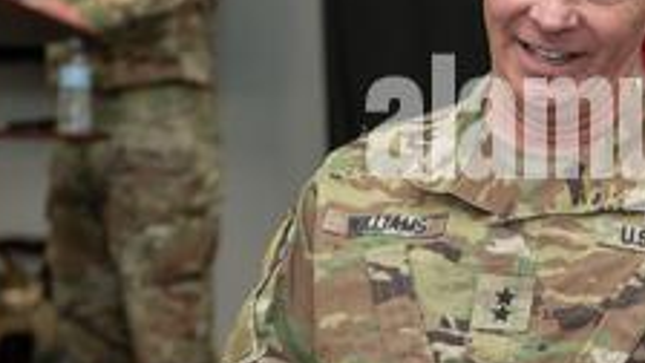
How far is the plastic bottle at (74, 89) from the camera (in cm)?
527.3
